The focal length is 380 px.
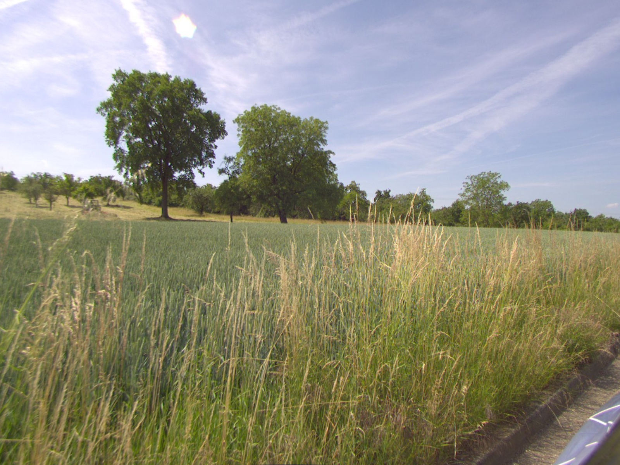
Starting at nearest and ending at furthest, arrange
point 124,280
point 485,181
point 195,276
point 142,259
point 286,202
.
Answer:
point 124,280 < point 195,276 < point 142,259 < point 286,202 < point 485,181

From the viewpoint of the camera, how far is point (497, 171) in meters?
75.1

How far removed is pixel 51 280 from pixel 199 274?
58.3 inches

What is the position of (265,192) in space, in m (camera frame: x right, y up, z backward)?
(-5.38, 4.64, -46.20)

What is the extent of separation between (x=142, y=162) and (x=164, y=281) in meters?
59.3

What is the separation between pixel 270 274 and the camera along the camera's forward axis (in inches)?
202

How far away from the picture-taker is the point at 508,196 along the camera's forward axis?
7604 centimetres

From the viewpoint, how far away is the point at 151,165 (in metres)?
48.0

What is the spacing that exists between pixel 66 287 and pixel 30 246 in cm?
431

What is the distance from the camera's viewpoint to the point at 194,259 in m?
5.62

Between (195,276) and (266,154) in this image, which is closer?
(195,276)

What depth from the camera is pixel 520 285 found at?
15.3 feet

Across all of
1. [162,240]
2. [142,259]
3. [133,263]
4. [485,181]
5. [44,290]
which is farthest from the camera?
[485,181]

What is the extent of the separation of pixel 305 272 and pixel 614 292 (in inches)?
184

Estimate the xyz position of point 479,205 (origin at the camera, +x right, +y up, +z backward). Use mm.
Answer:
(33608, 5072, -77837)

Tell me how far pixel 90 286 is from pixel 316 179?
160 ft

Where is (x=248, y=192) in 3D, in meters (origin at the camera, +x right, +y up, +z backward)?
(-7.84, 4.94, -48.72)

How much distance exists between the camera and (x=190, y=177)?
50.7 m

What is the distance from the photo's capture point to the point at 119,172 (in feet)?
170

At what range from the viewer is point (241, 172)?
47783 mm

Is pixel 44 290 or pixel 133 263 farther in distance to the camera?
pixel 133 263

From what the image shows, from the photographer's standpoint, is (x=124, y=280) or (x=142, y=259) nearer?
(x=124, y=280)

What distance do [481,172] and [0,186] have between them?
8120 cm
